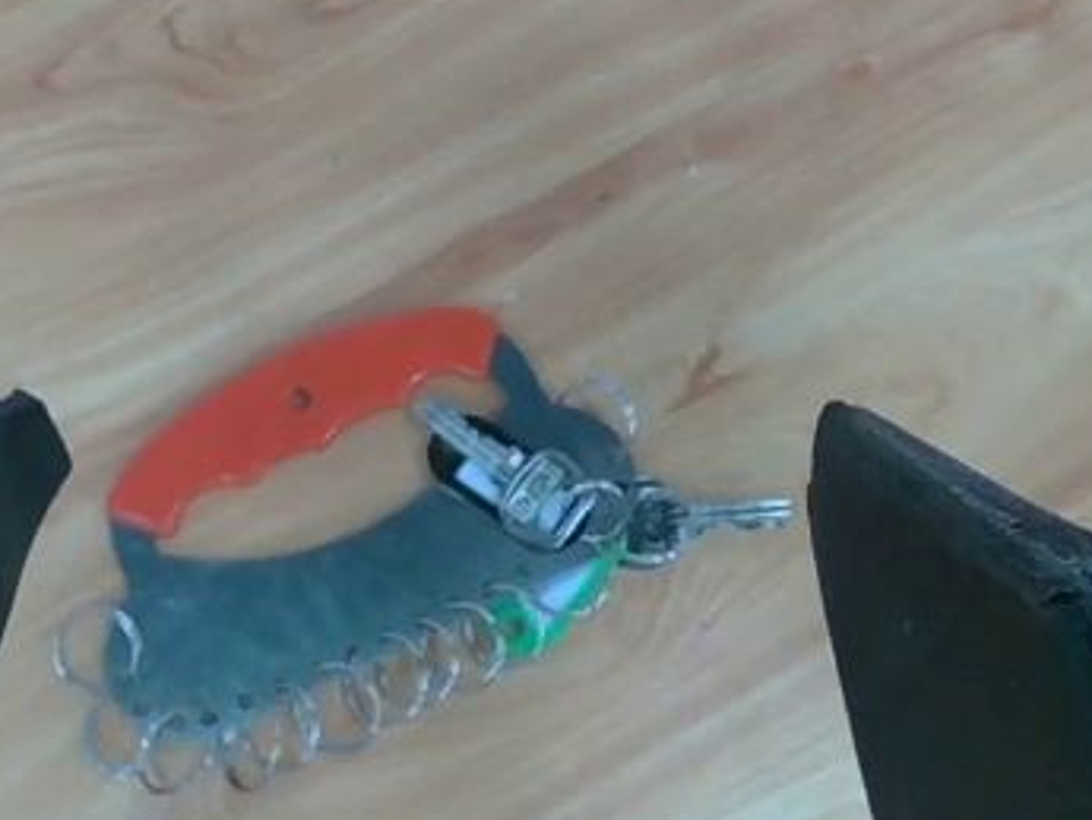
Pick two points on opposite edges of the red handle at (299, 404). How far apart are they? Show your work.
Actual size ≈ 11.6 cm
Endpoints: (107, 501), (487, 311)
Size in the image = sqrt((487 - 107)^2 + (501 - 311)^2) = 425 px
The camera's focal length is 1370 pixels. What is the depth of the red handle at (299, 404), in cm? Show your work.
Depth = focal length * actual size / size in the image = 1370 * 11.6 / 425 = 37.4 cm
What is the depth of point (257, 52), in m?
0.41
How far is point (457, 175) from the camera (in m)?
0.41
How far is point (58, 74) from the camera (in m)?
0.41
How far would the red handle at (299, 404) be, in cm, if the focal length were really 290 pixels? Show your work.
Depth = focal length * actual size / size in the image = 290 * 11.6 / 425 = 7.9 cm
